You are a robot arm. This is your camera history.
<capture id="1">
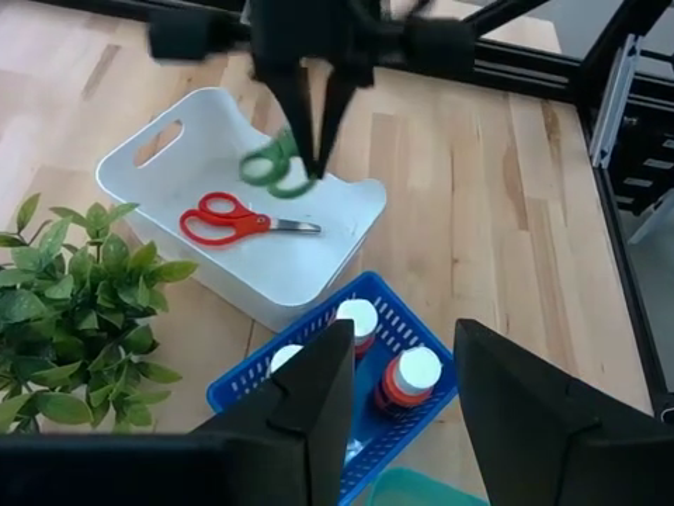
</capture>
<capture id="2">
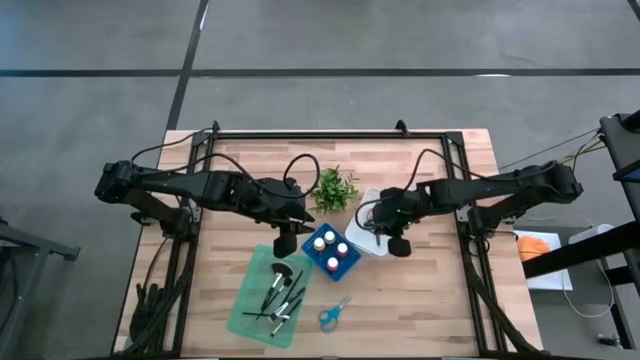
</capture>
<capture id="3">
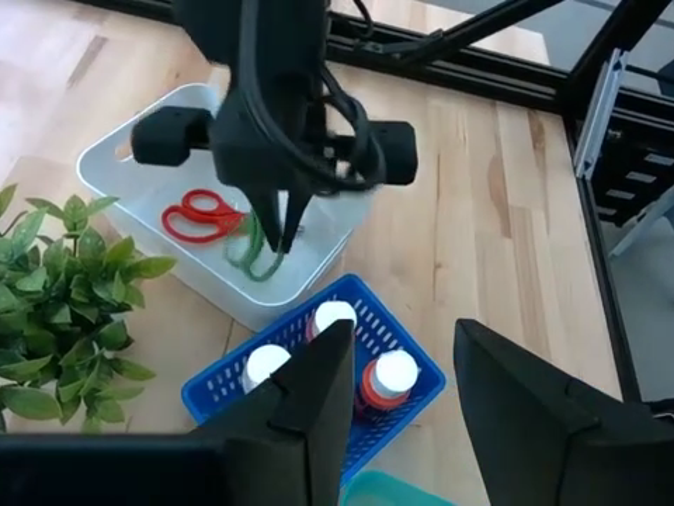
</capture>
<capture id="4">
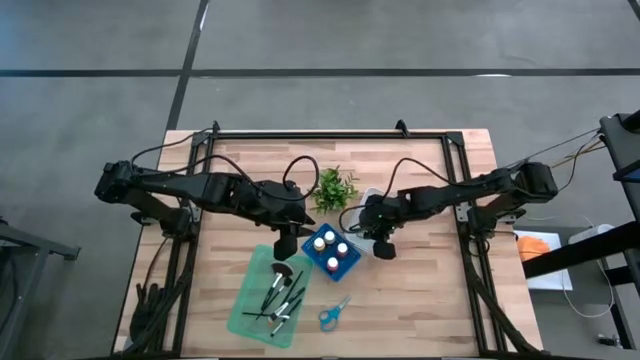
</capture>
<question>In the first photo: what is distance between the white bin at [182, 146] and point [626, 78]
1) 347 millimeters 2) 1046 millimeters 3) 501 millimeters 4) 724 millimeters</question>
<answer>3</answer>
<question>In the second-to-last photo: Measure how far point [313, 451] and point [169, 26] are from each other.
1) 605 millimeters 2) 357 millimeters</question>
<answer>1</answer>
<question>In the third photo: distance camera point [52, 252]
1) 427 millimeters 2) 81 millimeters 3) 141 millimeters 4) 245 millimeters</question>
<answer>4</answer>
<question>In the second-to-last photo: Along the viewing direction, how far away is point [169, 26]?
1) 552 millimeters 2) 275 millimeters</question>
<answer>1</answer>
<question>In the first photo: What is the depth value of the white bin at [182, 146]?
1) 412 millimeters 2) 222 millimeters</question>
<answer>1</answer>
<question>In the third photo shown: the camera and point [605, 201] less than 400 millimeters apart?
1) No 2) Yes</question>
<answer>1</answer>
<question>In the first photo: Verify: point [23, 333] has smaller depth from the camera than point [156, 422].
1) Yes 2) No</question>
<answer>1</answer>
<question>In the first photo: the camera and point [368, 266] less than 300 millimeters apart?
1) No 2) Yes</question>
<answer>1</answer>
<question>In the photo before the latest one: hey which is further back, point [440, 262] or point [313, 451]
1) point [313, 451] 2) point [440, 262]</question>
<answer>2</answer>
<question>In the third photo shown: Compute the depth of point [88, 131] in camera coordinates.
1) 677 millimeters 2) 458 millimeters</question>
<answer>2</answer>
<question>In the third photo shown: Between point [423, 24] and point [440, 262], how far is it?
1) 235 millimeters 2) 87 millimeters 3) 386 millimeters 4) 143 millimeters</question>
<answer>3</answer>
